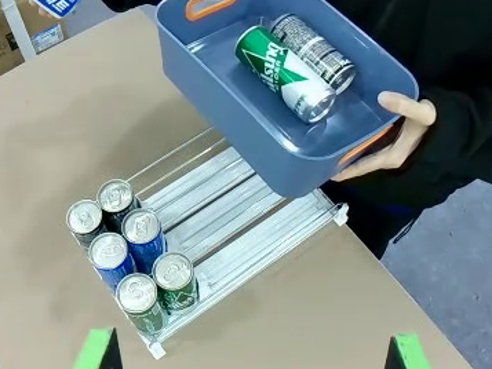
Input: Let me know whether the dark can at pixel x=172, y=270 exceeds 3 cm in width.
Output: Yes
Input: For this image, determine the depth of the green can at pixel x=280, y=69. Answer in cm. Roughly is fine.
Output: About 56 cm
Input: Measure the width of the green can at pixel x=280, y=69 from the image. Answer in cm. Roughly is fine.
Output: About 5 cm
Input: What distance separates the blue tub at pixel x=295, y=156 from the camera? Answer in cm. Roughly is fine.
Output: About 48 cm
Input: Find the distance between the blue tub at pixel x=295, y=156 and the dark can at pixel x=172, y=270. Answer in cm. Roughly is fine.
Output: About 23 cm
